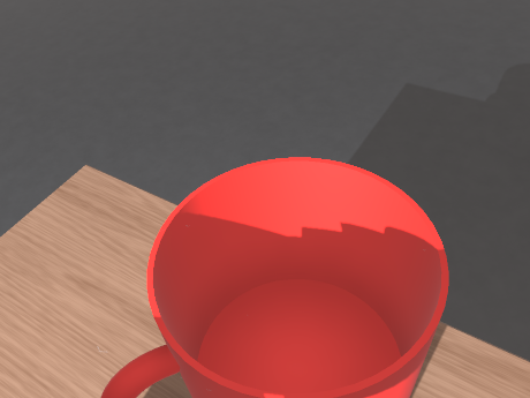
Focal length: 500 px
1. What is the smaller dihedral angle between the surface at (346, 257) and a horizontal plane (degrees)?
~89°
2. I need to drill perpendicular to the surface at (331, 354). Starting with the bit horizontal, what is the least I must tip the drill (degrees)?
~90°
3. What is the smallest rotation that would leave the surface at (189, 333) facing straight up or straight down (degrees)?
~89°
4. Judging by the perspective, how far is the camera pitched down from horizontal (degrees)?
~46°
